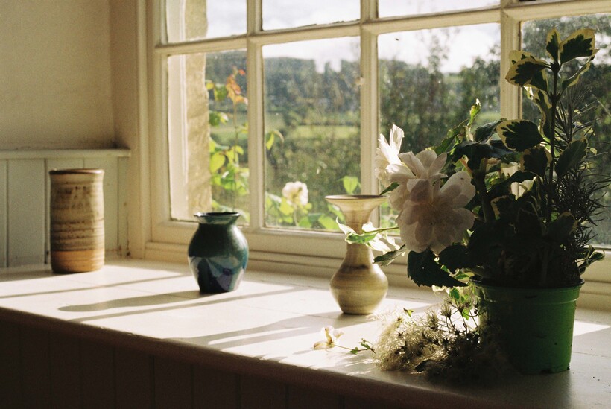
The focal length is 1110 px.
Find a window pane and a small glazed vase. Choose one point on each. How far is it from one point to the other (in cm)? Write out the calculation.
Window pane: at (437, 82), depth ≈ 160.2 cm
Small glazed vase: at (358, 260), depth ≈ 142.7 cm
Difference in the image plane ≈ 27.7 cm
Depth difference = 160.2 − 142.7 = 17.5 cm
Distance = √(difference in the image plane² + depth difference²) = √(27.7² + 17.5²) = 32.8 cm
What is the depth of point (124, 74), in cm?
193.1
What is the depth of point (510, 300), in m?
1.192
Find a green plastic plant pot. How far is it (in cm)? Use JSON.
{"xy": [533, 324], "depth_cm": 119.1}
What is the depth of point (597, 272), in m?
1.456
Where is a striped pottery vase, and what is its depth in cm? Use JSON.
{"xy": [77, 220], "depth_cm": 175.5}
